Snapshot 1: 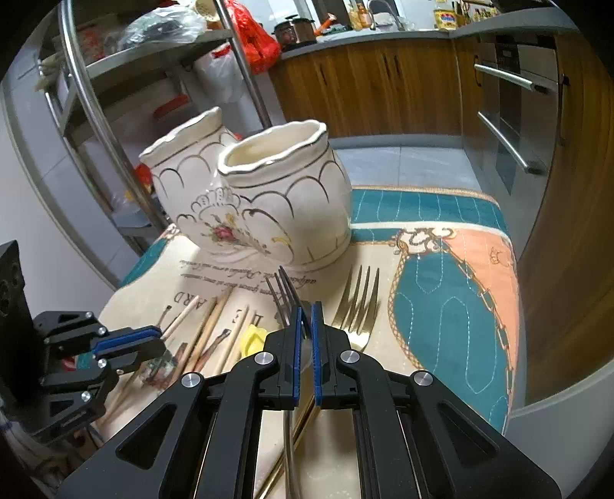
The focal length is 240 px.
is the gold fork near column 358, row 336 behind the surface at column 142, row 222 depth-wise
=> No
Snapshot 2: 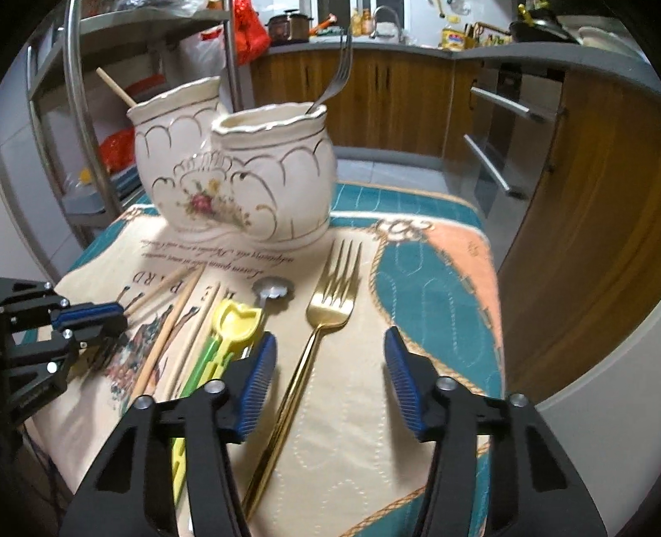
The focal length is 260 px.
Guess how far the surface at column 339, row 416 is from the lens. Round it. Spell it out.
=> Eleven centimetres
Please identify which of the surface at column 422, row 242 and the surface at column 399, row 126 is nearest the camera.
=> The surface at column 422, row 242
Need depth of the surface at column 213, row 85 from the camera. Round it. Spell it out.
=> Fourteen centimetres
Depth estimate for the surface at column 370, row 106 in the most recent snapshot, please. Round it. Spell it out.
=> One hundred twenty-seven centimetres
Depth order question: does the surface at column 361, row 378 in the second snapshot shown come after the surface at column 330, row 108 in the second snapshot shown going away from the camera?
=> No
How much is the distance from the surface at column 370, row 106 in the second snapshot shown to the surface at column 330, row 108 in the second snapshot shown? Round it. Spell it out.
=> Twenty-four centimetres
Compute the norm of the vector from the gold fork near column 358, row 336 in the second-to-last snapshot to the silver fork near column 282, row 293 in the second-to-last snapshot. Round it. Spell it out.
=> Six centimetres
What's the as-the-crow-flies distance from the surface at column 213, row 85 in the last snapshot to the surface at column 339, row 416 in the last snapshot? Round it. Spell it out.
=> Twenty-three centimetres
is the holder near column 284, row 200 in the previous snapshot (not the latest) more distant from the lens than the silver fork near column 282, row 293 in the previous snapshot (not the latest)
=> No
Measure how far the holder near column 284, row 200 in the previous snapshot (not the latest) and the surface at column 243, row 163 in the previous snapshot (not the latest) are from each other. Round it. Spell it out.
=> Six centimetres
